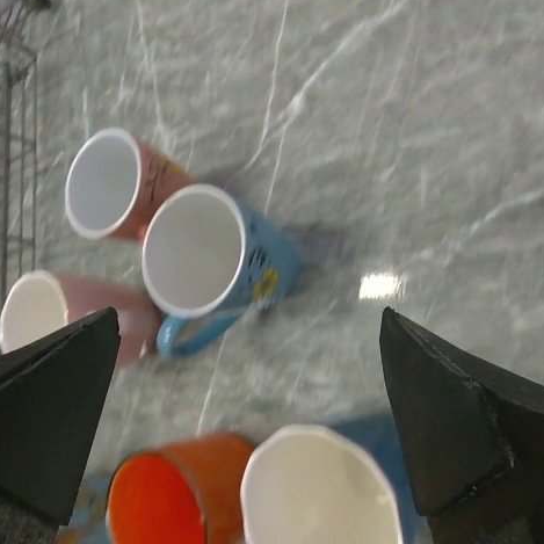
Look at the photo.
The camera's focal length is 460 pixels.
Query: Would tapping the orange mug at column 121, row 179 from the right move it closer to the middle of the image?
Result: no
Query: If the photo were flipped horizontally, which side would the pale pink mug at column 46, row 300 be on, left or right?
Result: right
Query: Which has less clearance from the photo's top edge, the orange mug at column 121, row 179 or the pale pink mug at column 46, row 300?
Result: the orange mug
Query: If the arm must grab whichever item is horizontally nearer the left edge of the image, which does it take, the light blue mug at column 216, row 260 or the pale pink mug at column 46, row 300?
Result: the pale pink mug
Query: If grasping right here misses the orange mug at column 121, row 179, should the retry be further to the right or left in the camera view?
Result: left
